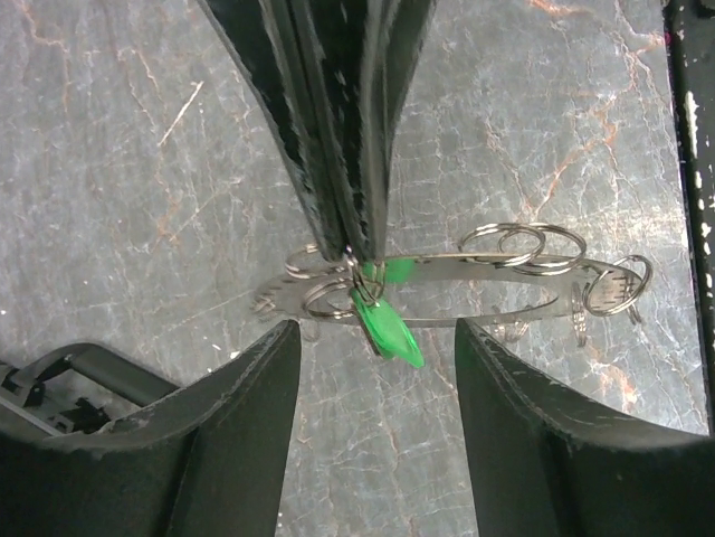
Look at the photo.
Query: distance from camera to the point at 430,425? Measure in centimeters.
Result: 33.7cm.
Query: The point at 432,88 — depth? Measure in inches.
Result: 14.5in.
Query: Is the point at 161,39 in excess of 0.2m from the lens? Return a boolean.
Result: True
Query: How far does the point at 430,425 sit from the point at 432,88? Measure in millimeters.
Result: 250mm.
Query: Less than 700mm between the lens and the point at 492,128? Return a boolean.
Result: True
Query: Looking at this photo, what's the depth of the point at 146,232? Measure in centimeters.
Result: 42.9cm.
